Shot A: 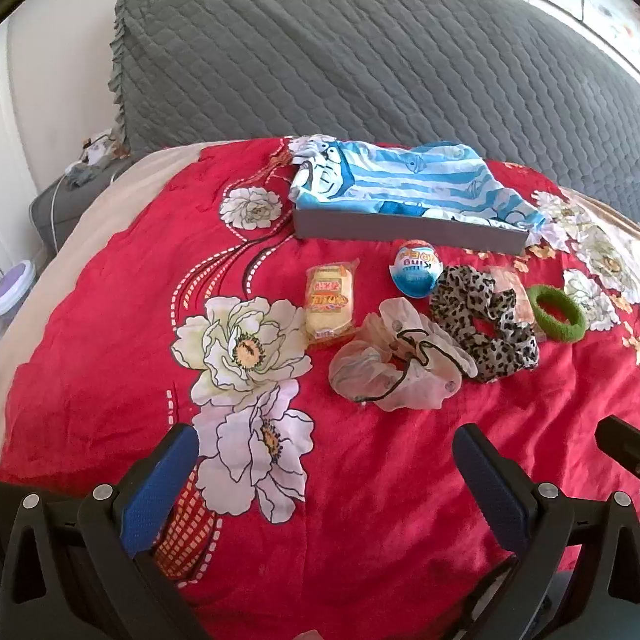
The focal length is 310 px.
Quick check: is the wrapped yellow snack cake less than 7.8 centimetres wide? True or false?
true
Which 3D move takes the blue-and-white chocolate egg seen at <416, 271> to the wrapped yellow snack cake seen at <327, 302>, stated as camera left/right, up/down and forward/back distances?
8.1 centimetres left, 3.1 centimetres down and 1.5 centimetres back
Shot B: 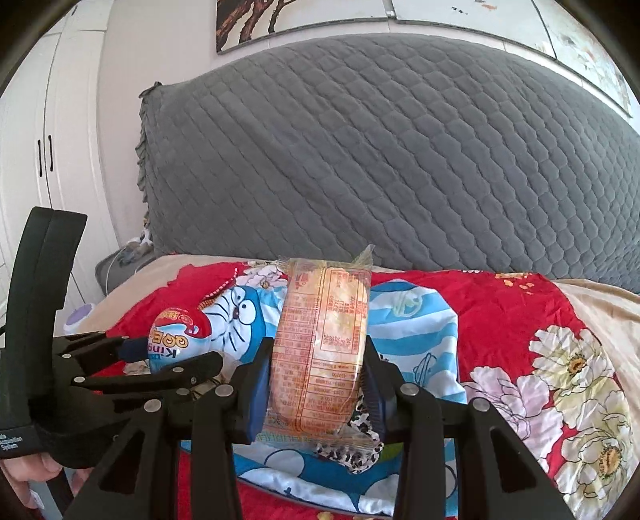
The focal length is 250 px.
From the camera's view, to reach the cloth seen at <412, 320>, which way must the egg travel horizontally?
right
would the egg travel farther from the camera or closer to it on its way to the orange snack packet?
closer
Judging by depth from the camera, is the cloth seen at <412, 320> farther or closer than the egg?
farther
